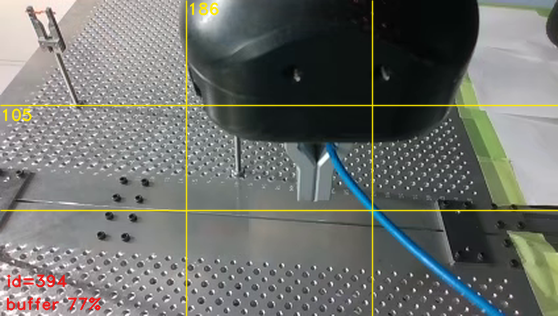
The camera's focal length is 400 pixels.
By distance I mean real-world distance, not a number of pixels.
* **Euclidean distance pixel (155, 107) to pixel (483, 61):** 66 cm
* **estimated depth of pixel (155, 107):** 68 cm
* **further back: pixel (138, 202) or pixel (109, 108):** Pixel (109, 108)
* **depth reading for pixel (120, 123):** 65 cm
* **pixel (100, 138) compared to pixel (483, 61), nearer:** Pixel (100, 138)
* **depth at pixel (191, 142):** 63 cm
